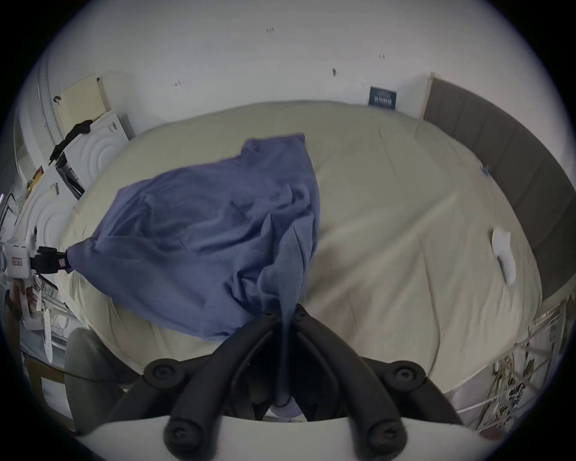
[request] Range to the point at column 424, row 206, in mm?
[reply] 258 mm
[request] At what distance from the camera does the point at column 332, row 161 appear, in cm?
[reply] 34.4 cm
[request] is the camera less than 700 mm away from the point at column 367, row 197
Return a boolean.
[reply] true
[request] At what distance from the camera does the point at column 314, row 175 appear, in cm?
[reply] 30.9 cm
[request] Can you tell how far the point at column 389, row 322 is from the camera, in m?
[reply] 0.162 m
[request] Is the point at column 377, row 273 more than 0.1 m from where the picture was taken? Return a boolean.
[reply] true
